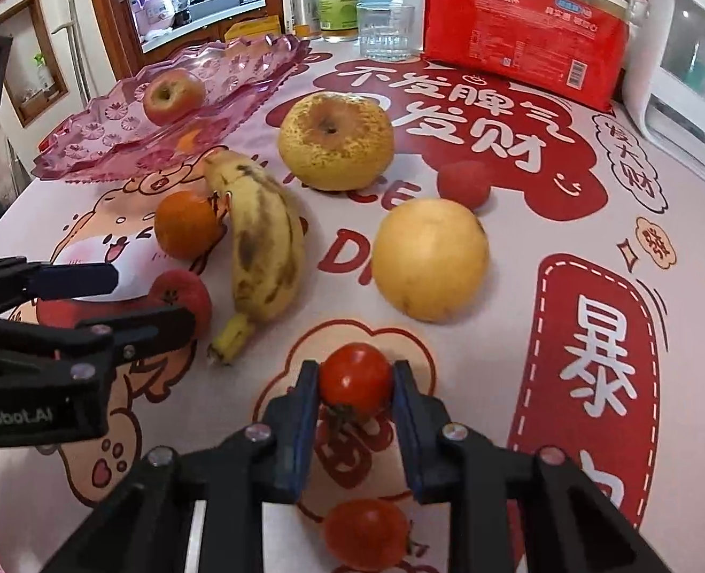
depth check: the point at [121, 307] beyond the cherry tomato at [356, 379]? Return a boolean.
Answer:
true
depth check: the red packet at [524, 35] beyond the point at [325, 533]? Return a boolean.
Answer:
true
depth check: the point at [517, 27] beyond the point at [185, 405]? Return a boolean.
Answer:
true
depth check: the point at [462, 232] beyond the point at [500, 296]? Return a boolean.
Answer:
false
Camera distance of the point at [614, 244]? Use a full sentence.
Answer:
The distance between the camera and the point at [614, 244] comes out to 6.9 inches.
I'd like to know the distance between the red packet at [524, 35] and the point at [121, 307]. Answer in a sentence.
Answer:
The estimated distance from the point at [121, 307] to the red packet at [524, 35] is 19.5 inches.
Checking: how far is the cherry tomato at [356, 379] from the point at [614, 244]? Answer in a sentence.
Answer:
Taking depth into account, the cherry tomato at [356, 379] and the point at [614, 244] are 8.1 inches apart.
